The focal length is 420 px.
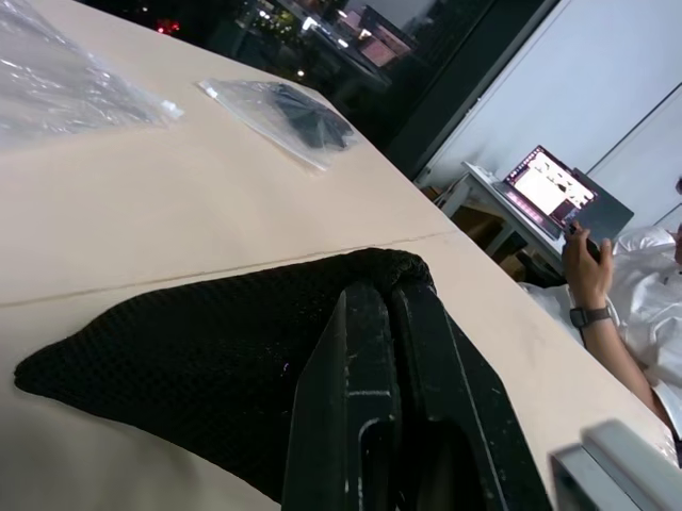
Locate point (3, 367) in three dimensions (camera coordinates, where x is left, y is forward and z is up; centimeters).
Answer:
(12.6, 15.4, -4.1)

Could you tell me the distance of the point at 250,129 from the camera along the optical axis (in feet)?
1.60

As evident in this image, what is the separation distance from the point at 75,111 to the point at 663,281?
1111mm

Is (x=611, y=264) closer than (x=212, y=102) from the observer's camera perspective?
No

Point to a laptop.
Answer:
(555, 193)

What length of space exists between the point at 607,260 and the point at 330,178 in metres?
0.65

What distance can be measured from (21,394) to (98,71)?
321 millimetres

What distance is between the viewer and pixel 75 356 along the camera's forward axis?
147 millimetres

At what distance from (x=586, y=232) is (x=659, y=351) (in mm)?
280

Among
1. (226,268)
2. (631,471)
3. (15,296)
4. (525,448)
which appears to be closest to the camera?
(525,448)

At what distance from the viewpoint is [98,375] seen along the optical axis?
0.461ft

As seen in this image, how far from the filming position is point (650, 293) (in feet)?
3.03

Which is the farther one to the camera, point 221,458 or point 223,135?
point 223,135

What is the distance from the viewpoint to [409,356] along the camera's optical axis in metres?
0.07

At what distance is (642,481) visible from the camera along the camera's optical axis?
4.11 inches

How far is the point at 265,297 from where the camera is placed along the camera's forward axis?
0.11 m

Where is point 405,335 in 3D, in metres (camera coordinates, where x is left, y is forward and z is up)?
(-0.010, 0.070, -0.013)

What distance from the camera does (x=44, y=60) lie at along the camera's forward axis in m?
0.33

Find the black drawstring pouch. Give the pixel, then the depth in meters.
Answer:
[201,374], 0.107 meters
